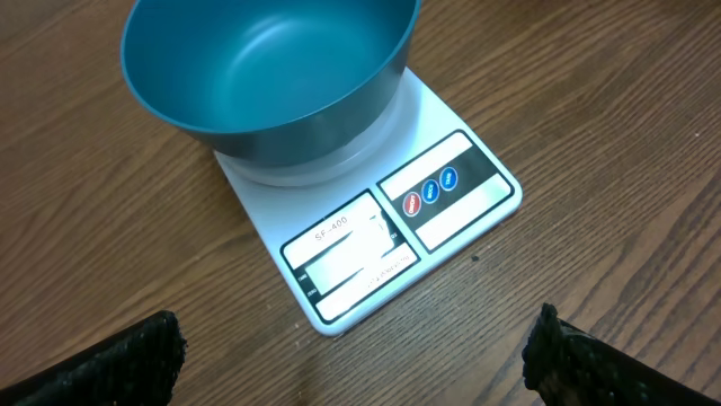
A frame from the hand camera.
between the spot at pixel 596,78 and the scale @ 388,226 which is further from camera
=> It would be the spot at pixel 596,78.
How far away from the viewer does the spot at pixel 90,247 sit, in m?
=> Somewhere near 0.272 metres.
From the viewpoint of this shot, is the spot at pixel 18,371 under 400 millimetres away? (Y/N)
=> Y.
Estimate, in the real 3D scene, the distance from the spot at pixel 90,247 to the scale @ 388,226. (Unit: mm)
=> It's about 225 millimetres.
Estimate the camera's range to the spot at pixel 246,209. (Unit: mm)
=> 240 millimetres.
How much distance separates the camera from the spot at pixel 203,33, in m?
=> Maybe 0.250 metres.
